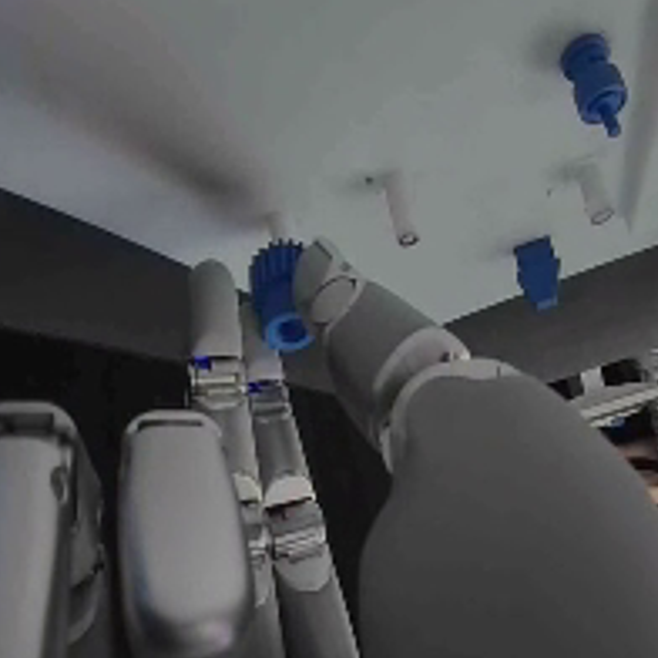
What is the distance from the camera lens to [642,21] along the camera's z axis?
3.62 inches

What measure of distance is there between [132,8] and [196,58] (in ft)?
0.057

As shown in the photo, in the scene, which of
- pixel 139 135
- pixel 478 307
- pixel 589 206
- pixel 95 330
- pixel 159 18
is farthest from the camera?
pixel 478 307

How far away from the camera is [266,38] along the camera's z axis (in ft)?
0.304

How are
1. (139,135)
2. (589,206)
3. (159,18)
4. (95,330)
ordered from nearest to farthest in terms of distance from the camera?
(159,18), (139,135), (589,206), (95,330)

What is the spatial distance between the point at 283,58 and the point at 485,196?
0.093 meters

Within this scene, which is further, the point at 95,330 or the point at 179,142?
the point at 95,330

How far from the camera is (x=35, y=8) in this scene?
0.231 ft

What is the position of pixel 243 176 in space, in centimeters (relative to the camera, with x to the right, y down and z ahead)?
(-2.5, -3.6, 13.0)

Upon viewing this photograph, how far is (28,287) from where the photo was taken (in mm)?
157

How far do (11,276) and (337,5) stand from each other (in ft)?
0.455

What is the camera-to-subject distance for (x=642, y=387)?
1.307 m

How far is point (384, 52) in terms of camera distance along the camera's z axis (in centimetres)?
10.1

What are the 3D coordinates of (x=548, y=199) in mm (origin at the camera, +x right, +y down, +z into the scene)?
(86, -44, 167)

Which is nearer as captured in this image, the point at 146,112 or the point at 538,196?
the point at 146,112

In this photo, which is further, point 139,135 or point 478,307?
point 478,307

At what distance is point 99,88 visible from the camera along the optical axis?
3.60 inches

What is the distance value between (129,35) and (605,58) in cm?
11.1

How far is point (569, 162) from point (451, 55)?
0.070 meters

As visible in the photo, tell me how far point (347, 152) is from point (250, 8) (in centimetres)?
5.1

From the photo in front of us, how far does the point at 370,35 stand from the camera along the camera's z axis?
96mm

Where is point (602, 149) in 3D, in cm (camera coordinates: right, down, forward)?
(9.5, -5.5, 14.1)

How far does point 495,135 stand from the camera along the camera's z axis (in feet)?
0.434
